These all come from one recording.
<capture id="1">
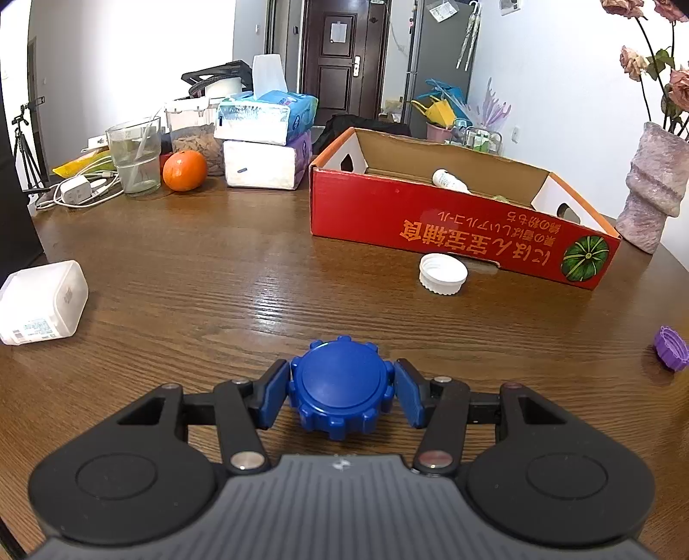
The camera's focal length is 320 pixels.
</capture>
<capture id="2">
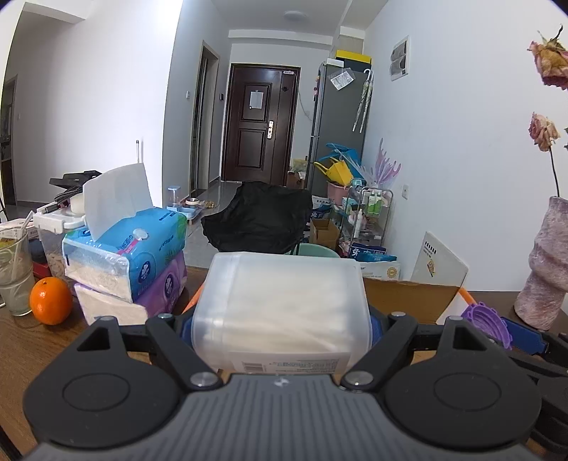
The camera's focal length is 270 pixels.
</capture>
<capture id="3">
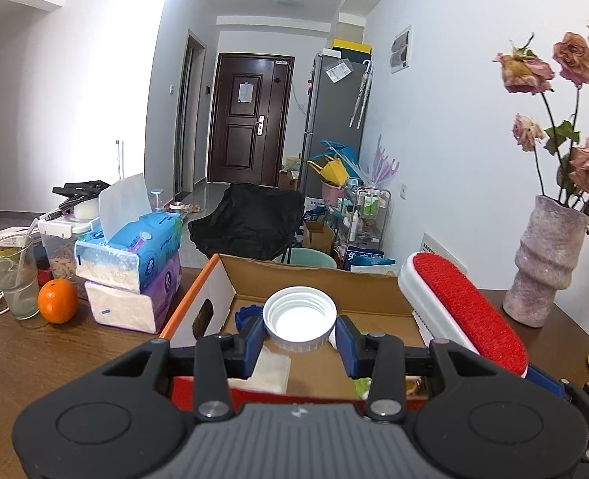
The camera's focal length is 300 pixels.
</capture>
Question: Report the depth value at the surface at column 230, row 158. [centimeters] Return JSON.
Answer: {"value_cm": 444.4}

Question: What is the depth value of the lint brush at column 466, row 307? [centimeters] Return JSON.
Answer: {"value_cm": 17.0}

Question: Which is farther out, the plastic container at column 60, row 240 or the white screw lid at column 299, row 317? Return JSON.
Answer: {"value": "plastic container"}

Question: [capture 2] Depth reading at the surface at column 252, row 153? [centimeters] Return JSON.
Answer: {"value_cm": 435.4}

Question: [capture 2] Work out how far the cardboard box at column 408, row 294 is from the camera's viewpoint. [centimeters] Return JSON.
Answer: {"value_cm": 31.7}

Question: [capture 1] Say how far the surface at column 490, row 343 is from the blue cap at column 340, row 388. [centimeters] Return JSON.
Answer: {"value_cm": 13.7}

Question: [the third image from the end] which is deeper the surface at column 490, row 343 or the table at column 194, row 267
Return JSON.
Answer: {"value": "table at column 194, row 267"}

